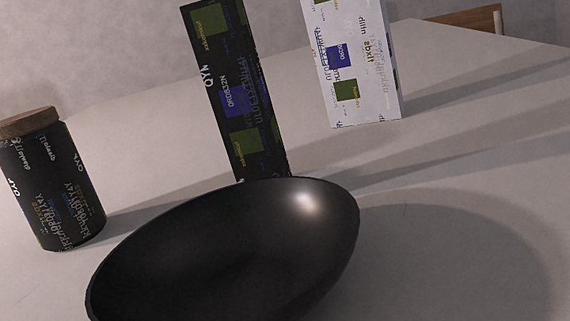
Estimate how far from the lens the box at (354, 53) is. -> The range from the camera to the box at (354, 53) is 53.4 cm.
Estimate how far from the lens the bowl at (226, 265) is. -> The range from the camera to the bowl at (226, 265) is 33.2 cm.
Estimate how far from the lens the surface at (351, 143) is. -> The range from the camera to the surface at (351, 143) is 51.6 cm.
